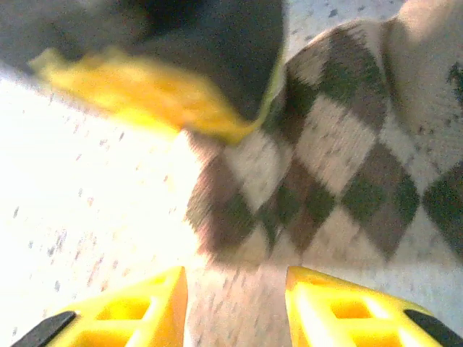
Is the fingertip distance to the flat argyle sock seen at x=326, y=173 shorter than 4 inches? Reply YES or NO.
YES
